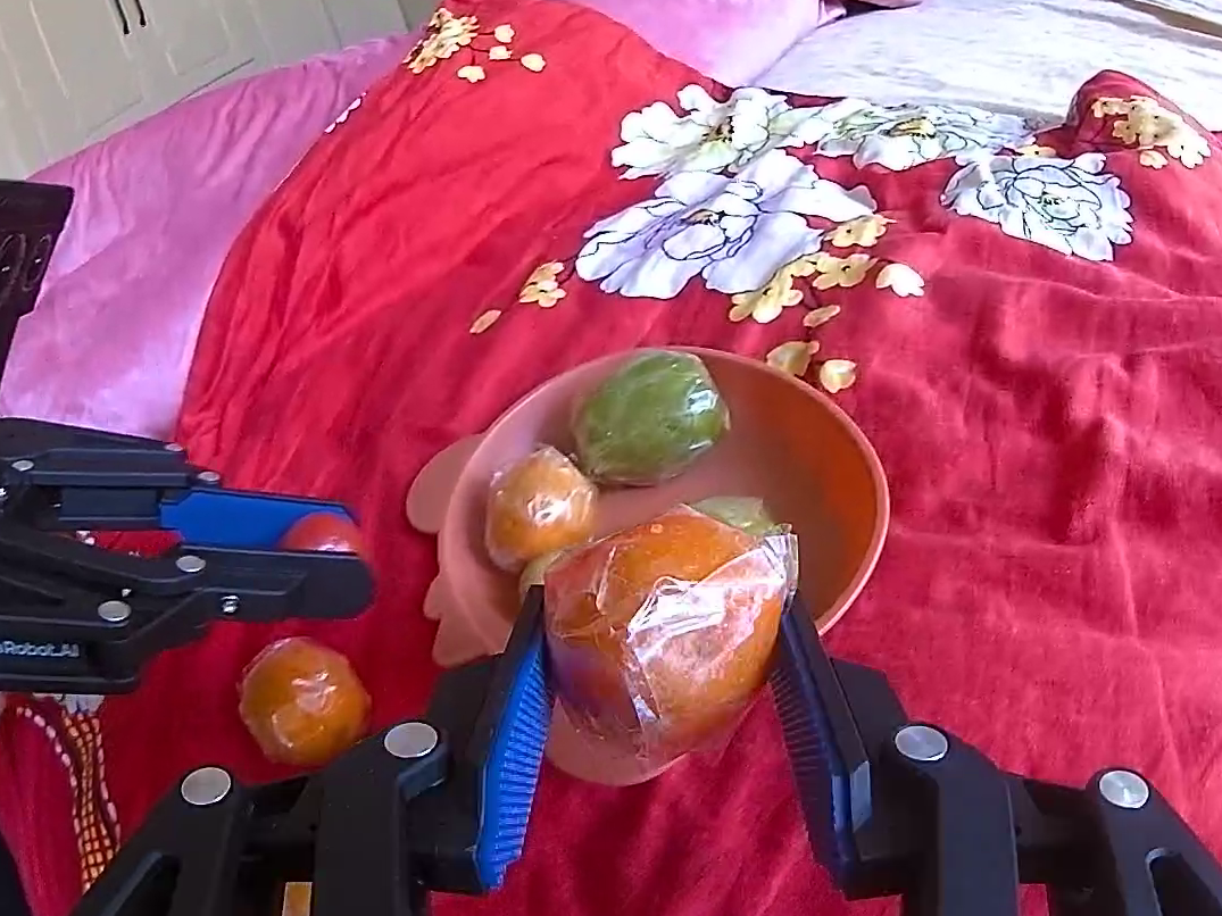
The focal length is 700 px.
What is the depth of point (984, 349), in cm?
23.9
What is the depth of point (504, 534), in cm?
22.1
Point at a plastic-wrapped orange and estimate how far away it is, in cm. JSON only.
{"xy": [672, 642], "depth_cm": 9.3}
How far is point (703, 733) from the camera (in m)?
0.10
